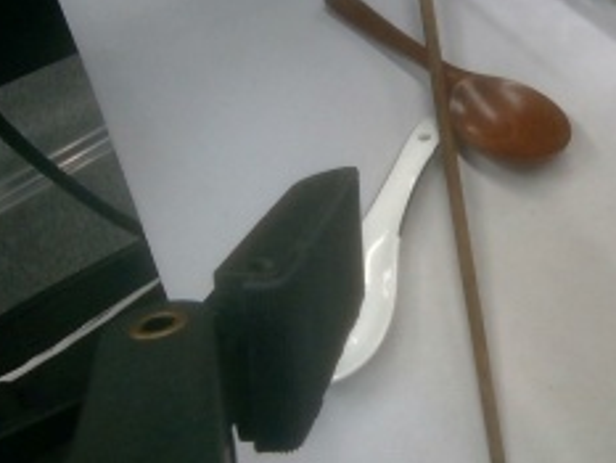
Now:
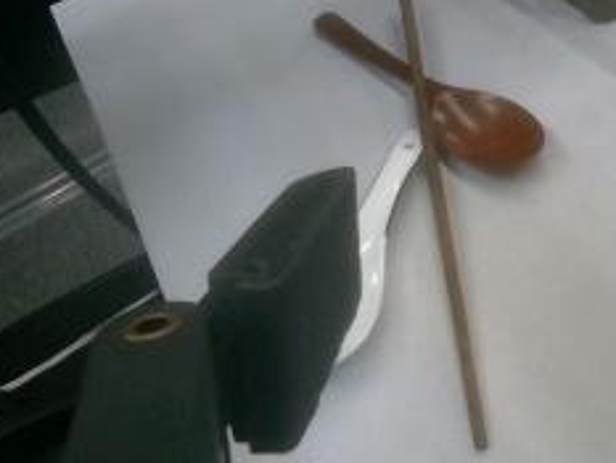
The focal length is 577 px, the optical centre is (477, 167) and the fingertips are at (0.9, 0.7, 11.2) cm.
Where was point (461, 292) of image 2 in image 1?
[479, 298]
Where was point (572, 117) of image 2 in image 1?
[600, 109]
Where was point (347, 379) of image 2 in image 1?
[358, 391]
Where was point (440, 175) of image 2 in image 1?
[457, 170]
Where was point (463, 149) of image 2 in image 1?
[483, 141]
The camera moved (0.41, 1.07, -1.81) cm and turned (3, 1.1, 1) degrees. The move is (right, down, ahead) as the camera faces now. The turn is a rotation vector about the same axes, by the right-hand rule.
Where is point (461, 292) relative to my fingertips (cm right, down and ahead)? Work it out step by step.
Same point in image 1: (479, 298)
Lens distortion: small
Without the rotation = (479, 298) rotated by (-3, -1.1, -1) degrees = (470, 330)
Parallax in y = 330 - 292 = 38 px
Pixels from centre = 330 - 167 = 163 px
Depth = (focal length * move down - pixels from centre * move ahead) / parallax = (577 * 1.07 - 163 * (-1.81)) / 38 = (617.39 - (-295.03)) / 38 = 912.42 / 38 = 24.0 cm
Right of the camera = (x - centre x) * depth / focal length = (461 - 477) * 24.0 / 577 = -0.7 cm
Down from the camera = (y - centre y) * depth / focal length = (292 - 167) * 24.0 / 577 = 5.2 cm
From the fingertips = (right, down, depth) - fingertips = (-0.7, 5.2, 24.0) - (0.9, 0.7, 11.2) = (-1.6, 4.5, 12.8) cm
Would closing now pinch that exact spot? no
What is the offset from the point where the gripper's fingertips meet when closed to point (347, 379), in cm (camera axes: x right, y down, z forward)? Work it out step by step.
Same point in image 1: (358, 391)
Lens distortion: small
Without the rotation = (358, 391) rotated by (-3, -1.1, -1) degrees = (348, 430)
Parallax in y = 430 - 379 = 51 px
Pixels from centre = 430 - 167 = 263 px
Depth = (focal length * move down - pixels from centre * move ahead) / parallax = (577 * 1.07 - 263 * (-1.81)) / 51 = (617.39 - (-476.03)) / 51 = 1093.42 / 51 = 21.4 cm
Right of the camera = (x - centre x) * depth / focal length = (347 - 477) * 21.4 / 577 = -4.8 cm
Down from the camera = (y - centre y) * depth / focal length = (379 - 167) * 21.4 / 577 = 7.9 cm
From the fingertips = (right, down, depth) - fingertips = (-4.8, 7.9, 21.4) - (0.9, 0.7, 11.2) = (-5.7, 7.2, 10.2) cm
Would closing now pinch that exact spot? no
